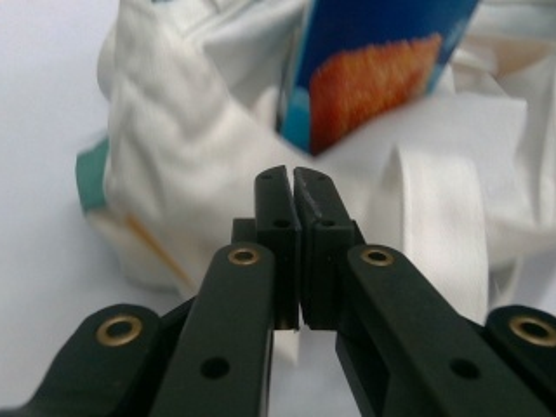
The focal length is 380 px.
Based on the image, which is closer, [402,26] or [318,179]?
[318,179]

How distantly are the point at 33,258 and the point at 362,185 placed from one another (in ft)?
0.53

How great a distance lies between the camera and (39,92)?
0.813 feet

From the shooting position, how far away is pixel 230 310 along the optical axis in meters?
0.06

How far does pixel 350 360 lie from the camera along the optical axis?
77mm

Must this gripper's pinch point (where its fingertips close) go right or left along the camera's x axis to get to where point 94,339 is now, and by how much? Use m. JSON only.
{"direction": "left", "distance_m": 0.029}

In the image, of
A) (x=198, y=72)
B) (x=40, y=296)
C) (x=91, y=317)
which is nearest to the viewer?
(x=91, y=317)

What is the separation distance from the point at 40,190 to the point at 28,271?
0.05 meters

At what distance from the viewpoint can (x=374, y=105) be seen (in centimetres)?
18.0

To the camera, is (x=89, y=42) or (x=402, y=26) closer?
(x=402, y=26)

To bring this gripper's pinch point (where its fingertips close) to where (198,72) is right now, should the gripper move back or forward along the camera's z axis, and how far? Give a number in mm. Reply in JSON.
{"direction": "forward", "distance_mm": 22}

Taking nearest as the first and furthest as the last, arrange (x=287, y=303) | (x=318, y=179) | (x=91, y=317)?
(x=91, y=317) < (x=287, y=303) < (x=318, y=179)

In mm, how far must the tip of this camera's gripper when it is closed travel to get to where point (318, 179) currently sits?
11

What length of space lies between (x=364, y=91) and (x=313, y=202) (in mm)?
98

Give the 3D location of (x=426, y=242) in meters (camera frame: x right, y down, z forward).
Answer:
(0.046, 0.010, 0.118)

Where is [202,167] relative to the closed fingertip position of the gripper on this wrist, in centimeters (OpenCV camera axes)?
(-2.6, -0.9, 1.9)

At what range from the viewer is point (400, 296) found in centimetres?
6.6

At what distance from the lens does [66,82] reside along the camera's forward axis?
0.850 feet

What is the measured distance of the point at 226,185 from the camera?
0.13 m

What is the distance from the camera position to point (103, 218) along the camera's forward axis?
0.511 feet

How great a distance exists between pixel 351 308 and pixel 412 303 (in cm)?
1.6

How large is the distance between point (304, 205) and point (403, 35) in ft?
0.34

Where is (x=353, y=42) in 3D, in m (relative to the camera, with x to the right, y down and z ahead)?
(0.030, -0.067, 0.152)

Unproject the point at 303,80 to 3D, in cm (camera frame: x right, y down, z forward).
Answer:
(1.1, -5.6, 16.7)

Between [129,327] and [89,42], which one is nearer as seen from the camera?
[129,327]

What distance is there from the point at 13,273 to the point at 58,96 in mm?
132

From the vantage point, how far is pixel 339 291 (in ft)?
0.28
